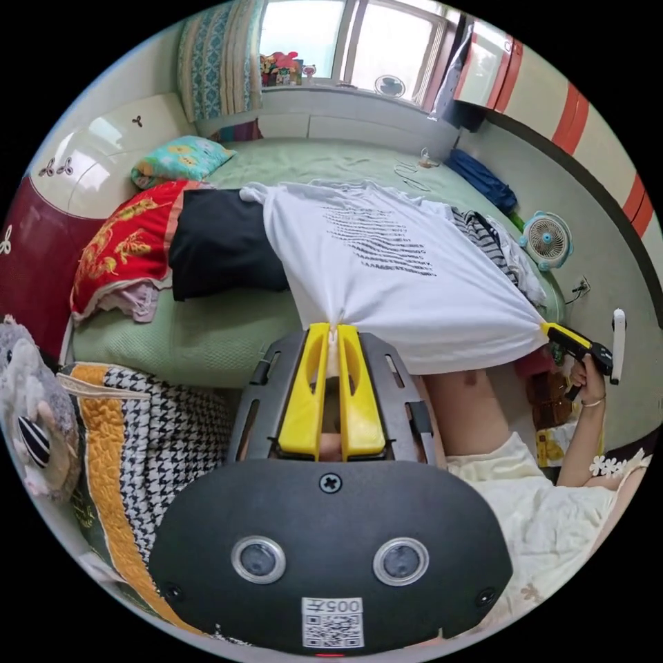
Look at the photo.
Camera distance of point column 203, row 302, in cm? 38.4 cm
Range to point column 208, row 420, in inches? 19.4 in
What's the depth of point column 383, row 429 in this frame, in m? 0.068 m
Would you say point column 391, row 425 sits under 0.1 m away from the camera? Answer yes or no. yes
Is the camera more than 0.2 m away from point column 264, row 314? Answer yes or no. yes
